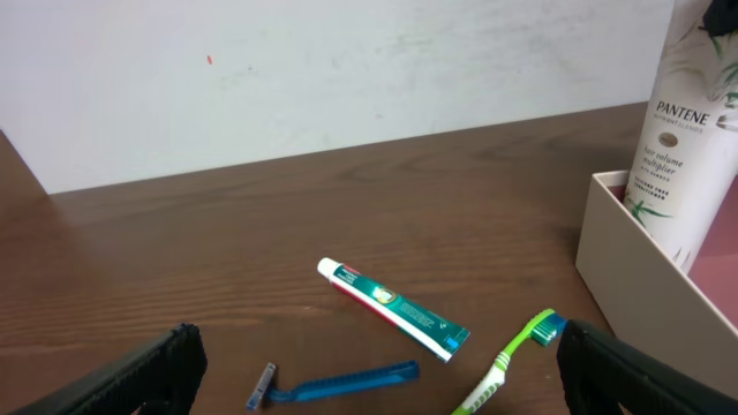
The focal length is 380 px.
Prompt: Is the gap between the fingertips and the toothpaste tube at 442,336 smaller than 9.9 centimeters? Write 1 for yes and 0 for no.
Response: 0

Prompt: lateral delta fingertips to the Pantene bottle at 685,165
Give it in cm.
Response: Right: 17.9 centimeters.

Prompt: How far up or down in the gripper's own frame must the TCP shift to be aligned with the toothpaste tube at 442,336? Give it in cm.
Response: Down: 13.2 centimeters.

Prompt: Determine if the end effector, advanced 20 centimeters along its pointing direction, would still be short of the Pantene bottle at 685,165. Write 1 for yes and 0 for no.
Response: 0

